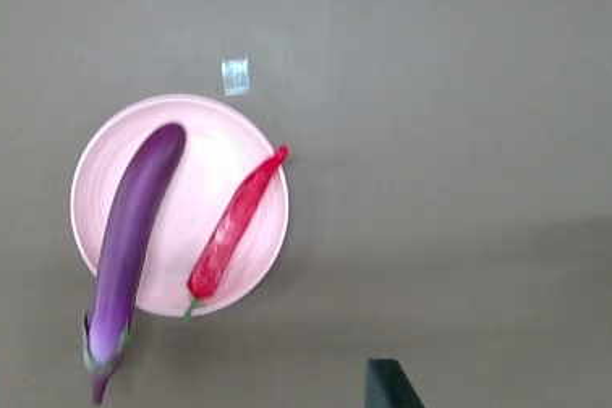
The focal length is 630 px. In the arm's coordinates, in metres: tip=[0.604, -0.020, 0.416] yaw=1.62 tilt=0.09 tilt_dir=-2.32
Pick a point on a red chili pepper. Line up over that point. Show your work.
Red chili pepper: pixel (240, 209)
Spot straight below the gripper: (239, 193)
Offset right in the image ≈ 0.001 m
Offset up in the image ≈ -0.014 m
Image right, in the arm's axes = (cos(yaw), sin(yaw)) = (cos(1.62), sin(1.62)) = (-0.049, 0.999)
Image up, in the arm's axes = (-sin(yaw), cos(yaw)) = (-0.999, -0.049)
Move = offset right × image right + offset up × image up = 0.001 × (-0.049, 0.999) + (-0.014) × (-0.999, -0.049) = (0.014, 0.002) m
New position = tip + move = (0.604, -0.020) + (0.014, 0.002) = (0.618, -0.018) m
Distance to move = √(0.014² + 0.002²) = 0.014 m
Lined up before moving (within 0.02 m)? 0.014 < 0.02, so yes
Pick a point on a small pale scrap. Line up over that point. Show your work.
Small pale scrap: pixel (237, 67)
Spot straight below the gripper: (239, 193)
Offset right in the image ≈ 0.000 m
Offset up in the image ≈ 0.113 m
Image right, in the arm's axes = (cos(yaw), sin(yaw)) = (cos(1.62), sin(1.62)) = (-0.049, 0.999)
Image up, in the arm's axes = (-sin(yaw), cos(yaw)) = (-0.999, -0.049)
Move = offset right × image right + offset up × image up = 0.000 × (-0.049, 0.999) + 0.113 × (-0.999, -0.049) = (-0.113, -0.006) m
New position = tip + move = (0.604, -0.020) + (-0.113, -0.006) = (0.491, -0.026) m
Distance to move = √((-0.113)² + (-0.006)²) = 0.113 m
Lined up before moving (within 0.02 m)? 0.113 ≥ 0.02, so no
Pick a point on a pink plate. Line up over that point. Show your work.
Pink plate: pixel (225, 148)
Spot straight below the gripper: (239, 193)
Offset right in the image ≈ -0.012 m
Offset up in the image ≈ 0.040 m
Image right, in the arm's axes = (cos(yaw), sin(yaw)) = (cos(1.62), sin(1.62)) = (-0.049, 0.999)
Image up, in the arm's axes = (-sin(yaw), cos(yaw)) = (-0.999, -0.049)
Move = offset right × image right + offset up × image up = -0.012 × (-0.049, 0.999) + 0.040 × (-0.999, -0.049) = (-0.039, -0.014) m
New position = tip + move = (0.604, -0.020) + (-0.039, -0.014) = (0.565, -0.034) m
Distance to move = √((-0.039)² + (-0.014)²) = 0.041 m
Lined up before moving (within 0.02 m)? 0.041 ≥ 0.02, so no
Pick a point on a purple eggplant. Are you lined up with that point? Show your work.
Purple eggplant: pixel (143, 185)
Spot straight below the gripper: (239, 193)
Offset right in the image ≈ -0.082 m
Offset up in the image ≈ 0.011 m
Image right, in the arm's axes = (cos(yaw), sin(yaw)) = (cos(1.62), sin(1.62)) = (-0.049, 0.999)
Image up, in the arm's axes = (-sin(yaw), cos(yaw)) = (-0.999, -0.049)
Move = offset right × image right + offset up × image up = -0.082 × (-0.049, 0.999) + 0.011 × (-0.999, -0.049) = (-0.007, -0.082) m
New position = tip + move = (0.604, -0.020) + (-0.007, -0.082) = (0.597, -0.102) m
Distance to move = √((-0.007)² + (-0.082)²) = 0.082 m
Lined up (within 0.02 m)? 0.082 ≥ 0.02, so no
